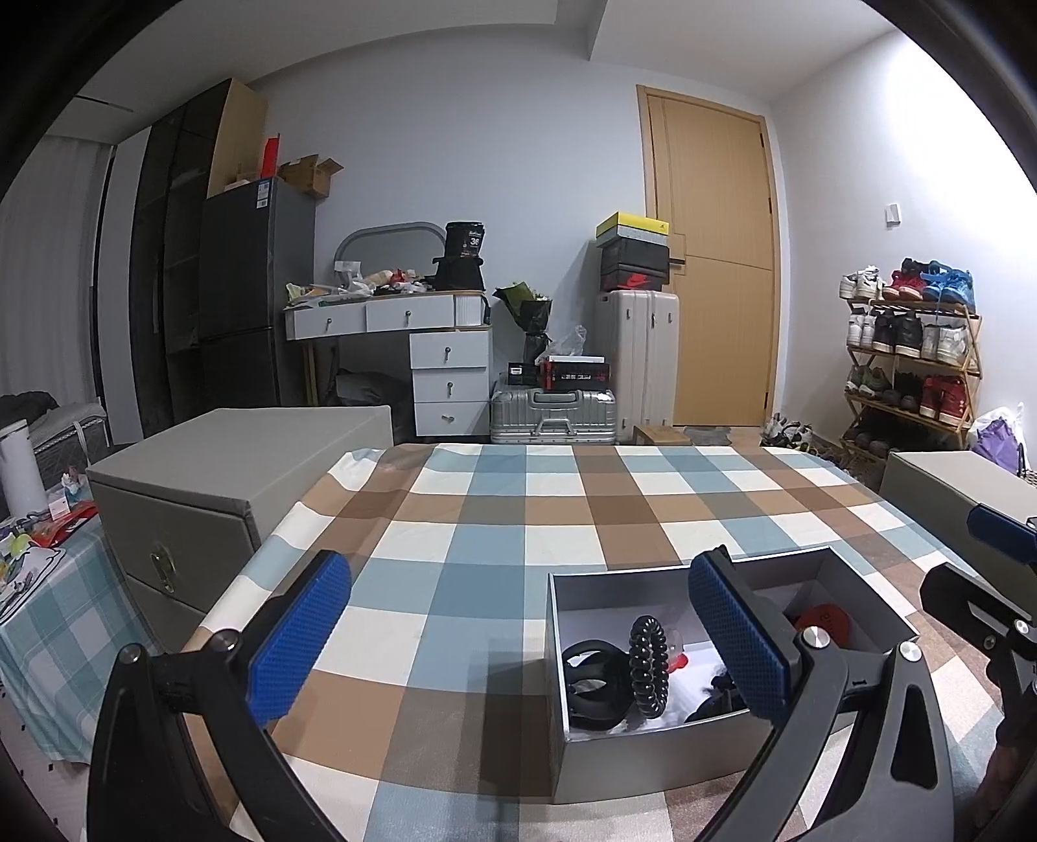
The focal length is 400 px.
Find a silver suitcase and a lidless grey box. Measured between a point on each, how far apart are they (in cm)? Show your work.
Silver suitcase: at (524, 416), depth ~ 147.9 cm
Lidless grey box: at (592, 764), depth ~ 10.4 cm
Gap in the image plane ~ 20.9 cm
Depth gap = 147.9 - 10.4 = 137.5 cm
Total distance = sqrt(gap in the image plane**2 + depth gap**2) = sqrt(20.9**2 + 137.5**2) = 139.1 cm
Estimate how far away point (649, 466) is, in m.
0.500
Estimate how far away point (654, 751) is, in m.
0.102
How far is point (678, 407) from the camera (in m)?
2.218
